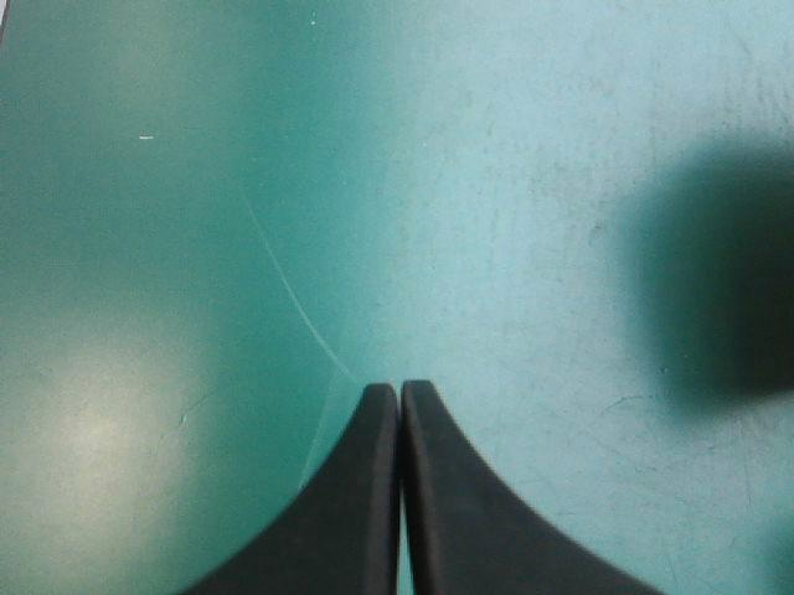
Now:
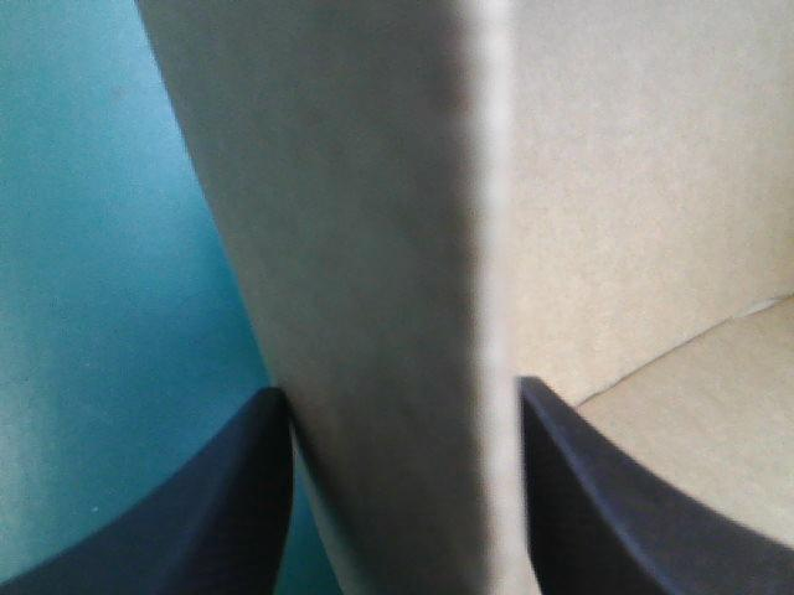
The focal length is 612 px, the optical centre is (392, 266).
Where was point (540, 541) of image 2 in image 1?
on the gripper
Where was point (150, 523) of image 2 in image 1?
on the gripper
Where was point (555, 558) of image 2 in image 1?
on the gripper
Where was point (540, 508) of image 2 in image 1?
on the gripper
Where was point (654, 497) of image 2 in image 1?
on the gripper
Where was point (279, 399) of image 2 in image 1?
on the gripper
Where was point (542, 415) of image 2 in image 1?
on the gripper
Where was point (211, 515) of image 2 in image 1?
on the gripper
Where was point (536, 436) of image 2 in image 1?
on the gripper
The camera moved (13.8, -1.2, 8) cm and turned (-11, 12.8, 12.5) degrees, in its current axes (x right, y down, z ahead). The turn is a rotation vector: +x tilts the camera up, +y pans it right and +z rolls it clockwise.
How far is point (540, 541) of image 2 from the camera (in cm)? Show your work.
Match in image 1: it moves with the camera, so can't triangulate
Estimated depth ≈ 10.1 cm
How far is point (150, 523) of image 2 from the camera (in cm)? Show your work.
Match in image 1: it moves with the camera, so can't triangulate
Estimated depth ≈ 7.4 cm
